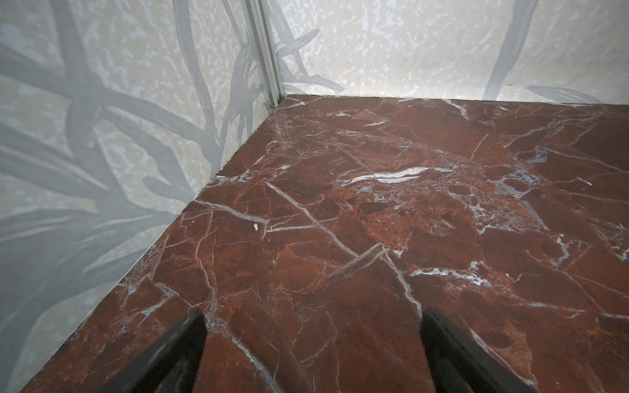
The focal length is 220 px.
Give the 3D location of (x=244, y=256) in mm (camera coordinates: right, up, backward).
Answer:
(-64, -53, -207)

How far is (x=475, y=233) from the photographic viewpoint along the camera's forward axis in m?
0.19

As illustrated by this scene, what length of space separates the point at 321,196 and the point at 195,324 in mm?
173

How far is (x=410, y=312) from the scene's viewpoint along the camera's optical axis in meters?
0.16

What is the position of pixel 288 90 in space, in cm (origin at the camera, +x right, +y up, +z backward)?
(-5.3, 21.1, -47.4)

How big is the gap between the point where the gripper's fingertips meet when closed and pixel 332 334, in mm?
75

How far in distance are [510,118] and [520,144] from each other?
0.06 metres

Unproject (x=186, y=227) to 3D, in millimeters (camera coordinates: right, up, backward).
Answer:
(-138, -33, -239)

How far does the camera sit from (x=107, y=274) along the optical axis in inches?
9.74

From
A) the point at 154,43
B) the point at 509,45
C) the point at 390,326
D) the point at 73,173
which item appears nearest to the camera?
the point at 390,326

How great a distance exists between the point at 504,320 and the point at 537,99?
1.176 feet

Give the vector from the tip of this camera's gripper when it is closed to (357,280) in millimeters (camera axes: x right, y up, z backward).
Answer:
(36, -13, -84)

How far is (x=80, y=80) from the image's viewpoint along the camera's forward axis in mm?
209

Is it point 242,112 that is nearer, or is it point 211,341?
point 211,341

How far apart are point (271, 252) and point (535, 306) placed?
20.0 cm

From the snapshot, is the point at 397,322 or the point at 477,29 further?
the point at 477,29

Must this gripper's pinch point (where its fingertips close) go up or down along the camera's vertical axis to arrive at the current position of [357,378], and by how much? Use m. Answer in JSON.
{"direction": "down", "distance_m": 0.056}

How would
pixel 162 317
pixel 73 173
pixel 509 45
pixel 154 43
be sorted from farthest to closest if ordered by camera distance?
pixel 509 45, pixel 154 43, pixel 73 173, pixel 162 317

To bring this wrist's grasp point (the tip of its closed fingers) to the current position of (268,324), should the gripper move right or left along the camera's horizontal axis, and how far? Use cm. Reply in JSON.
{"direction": "left", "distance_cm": 3.3}

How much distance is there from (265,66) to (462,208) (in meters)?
0.40

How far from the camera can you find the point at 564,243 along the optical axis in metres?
0.18

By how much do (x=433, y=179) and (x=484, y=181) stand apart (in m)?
0.05

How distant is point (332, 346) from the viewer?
151mm

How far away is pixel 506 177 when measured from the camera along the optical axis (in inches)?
9.04

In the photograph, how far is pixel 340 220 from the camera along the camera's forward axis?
0.721 feet

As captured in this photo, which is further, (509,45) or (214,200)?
(509,45)

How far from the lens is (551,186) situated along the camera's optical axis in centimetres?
21.5
